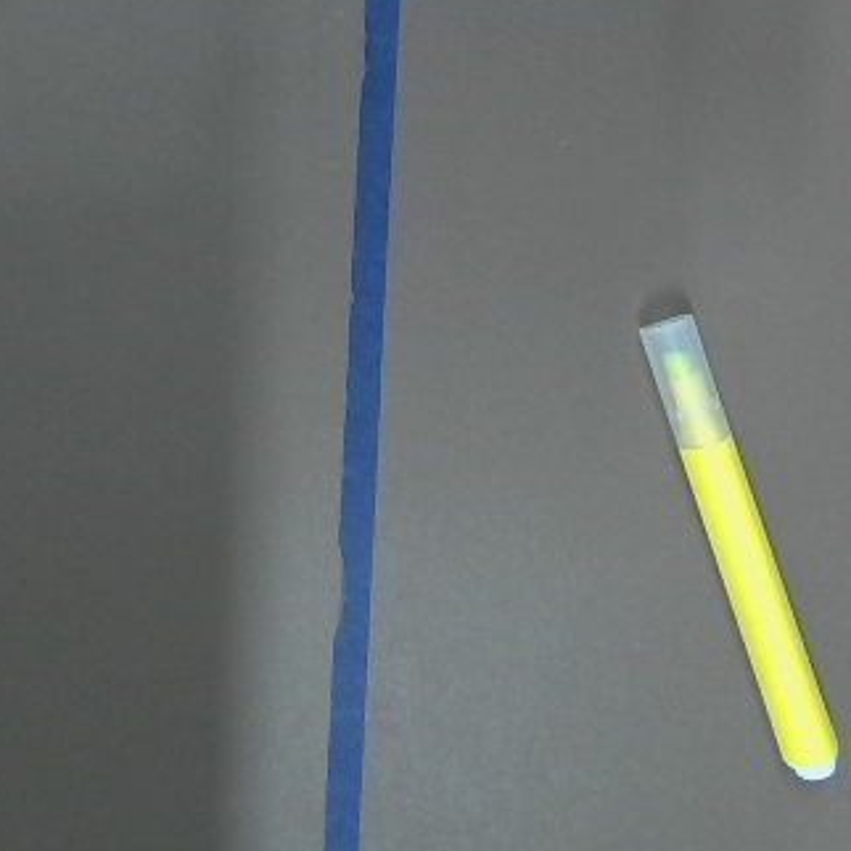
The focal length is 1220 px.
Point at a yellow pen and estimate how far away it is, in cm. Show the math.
Pixel: (675, 347)
Endpoints: (663, 320), (819, 778)
Size in the image = sqrt((819 - 663)^2 + (778 - 320)^2) = 484 px
True size: about 13.7 cm
Depth = focal length * true size / size in the image = 1220 * 13.7 / 484 = 34.5 cm
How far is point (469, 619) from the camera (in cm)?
35.0
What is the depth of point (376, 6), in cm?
34.6
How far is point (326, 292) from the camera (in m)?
0.35
